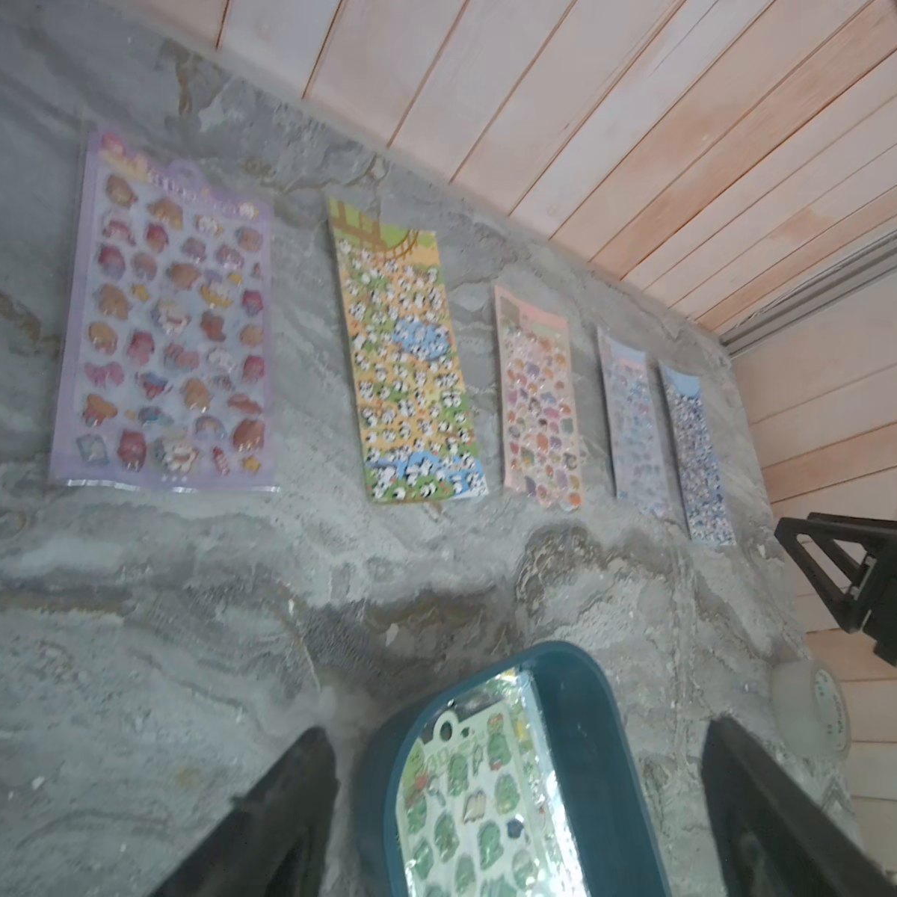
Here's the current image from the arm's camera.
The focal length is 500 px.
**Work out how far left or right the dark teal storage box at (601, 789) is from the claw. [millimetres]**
52 right

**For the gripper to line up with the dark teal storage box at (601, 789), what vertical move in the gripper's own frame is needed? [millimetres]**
239 down

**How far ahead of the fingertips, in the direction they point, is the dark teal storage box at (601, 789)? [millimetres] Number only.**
139

